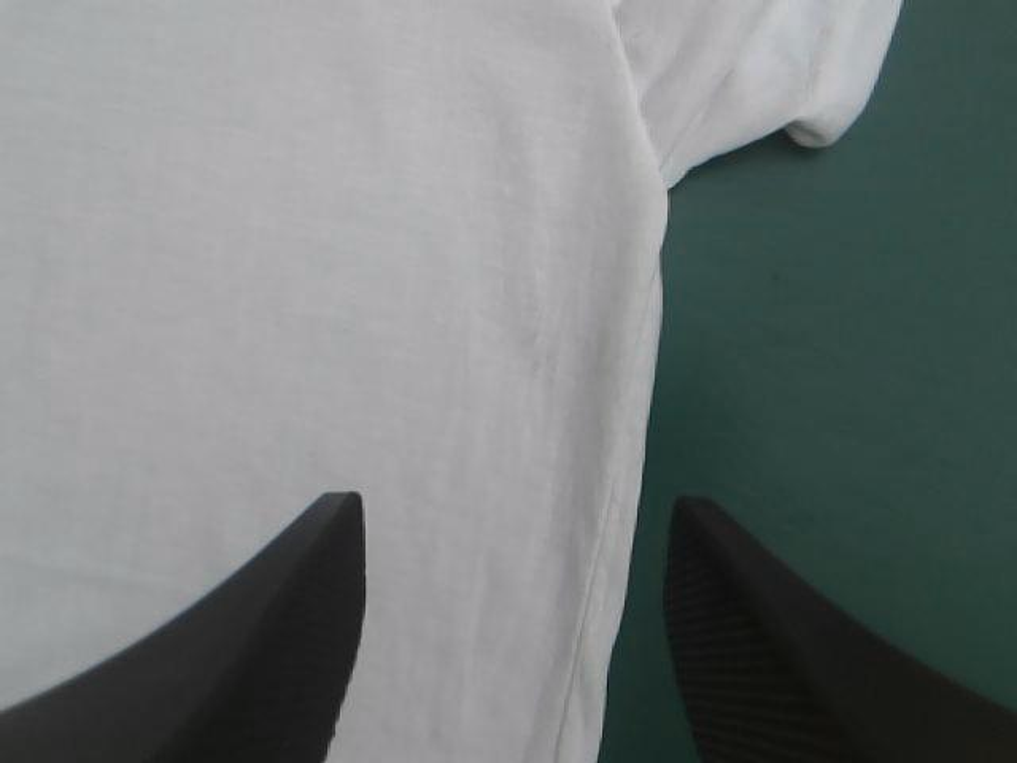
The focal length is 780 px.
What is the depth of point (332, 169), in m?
0.270
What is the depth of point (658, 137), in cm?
25.4
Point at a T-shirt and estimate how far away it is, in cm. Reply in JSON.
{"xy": [329, 245], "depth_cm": 27.0}
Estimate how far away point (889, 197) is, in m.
0.249
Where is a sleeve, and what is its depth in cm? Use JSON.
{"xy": [728, 72], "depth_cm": 25.4}
